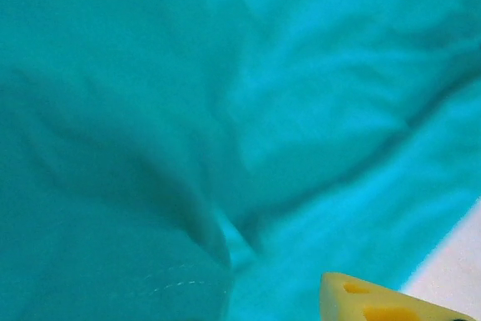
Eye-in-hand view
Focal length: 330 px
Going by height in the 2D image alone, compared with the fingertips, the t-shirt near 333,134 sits higher.
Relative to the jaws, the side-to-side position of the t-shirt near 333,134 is 4 cm to the right.
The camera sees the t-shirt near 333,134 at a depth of 19 cm.
